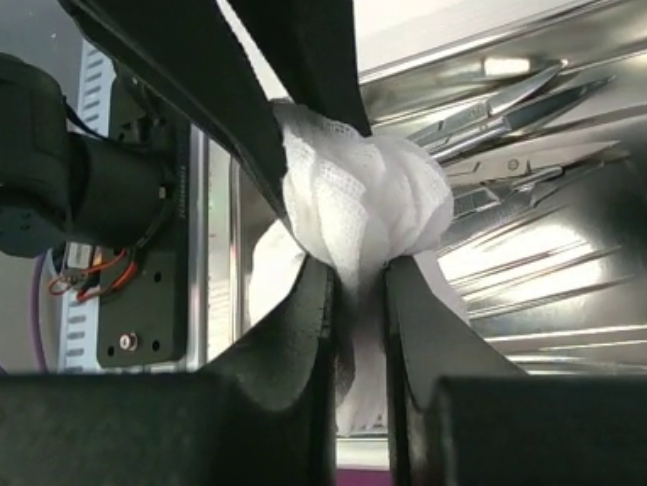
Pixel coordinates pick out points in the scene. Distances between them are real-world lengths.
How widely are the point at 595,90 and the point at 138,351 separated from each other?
11.54 inches

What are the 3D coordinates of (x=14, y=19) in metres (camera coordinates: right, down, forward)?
(-0.271, -0.196, 0.573)

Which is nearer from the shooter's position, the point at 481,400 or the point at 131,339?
the point at 481,400

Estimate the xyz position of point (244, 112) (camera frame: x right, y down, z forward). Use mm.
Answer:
(-14, -24, 121)

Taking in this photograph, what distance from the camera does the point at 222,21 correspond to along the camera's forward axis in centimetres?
10.6

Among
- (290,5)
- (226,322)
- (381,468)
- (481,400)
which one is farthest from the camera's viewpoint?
(226,322)

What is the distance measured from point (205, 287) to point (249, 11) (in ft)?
0.94

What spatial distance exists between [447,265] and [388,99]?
87 millimetres

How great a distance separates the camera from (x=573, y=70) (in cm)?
27.7

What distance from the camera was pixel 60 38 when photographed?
0.53m

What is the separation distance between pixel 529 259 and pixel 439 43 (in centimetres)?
12.1

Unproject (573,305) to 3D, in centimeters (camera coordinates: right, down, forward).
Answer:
(10.2, 2.6, 26.6)

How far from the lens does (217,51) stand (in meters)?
0.11

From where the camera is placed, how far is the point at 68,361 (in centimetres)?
45.1

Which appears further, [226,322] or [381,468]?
[226,322]

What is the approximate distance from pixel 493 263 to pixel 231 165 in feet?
0.59

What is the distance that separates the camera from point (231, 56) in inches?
4.40

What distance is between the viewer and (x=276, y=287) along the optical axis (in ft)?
0.49

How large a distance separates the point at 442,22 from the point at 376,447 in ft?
0.69

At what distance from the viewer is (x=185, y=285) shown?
0.40 meters

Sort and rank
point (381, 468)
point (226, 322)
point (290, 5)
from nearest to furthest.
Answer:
point (290, 5)
point (381, 468)
point (226, 322)

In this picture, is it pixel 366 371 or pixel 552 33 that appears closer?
pixel 366 371

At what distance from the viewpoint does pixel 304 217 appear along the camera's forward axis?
12.5cm
